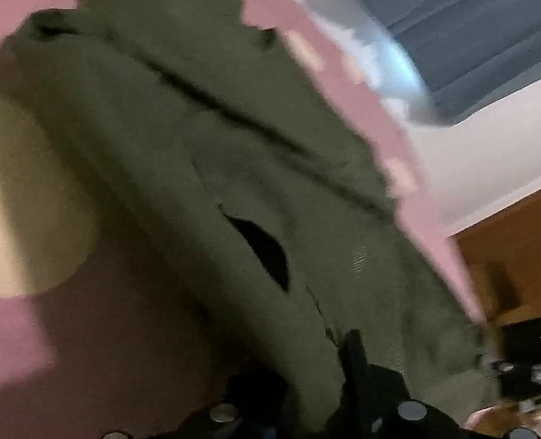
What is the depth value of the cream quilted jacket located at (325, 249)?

No cream quilted jacket in view.

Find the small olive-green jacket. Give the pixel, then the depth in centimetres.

(208, 162), 23 centimeters

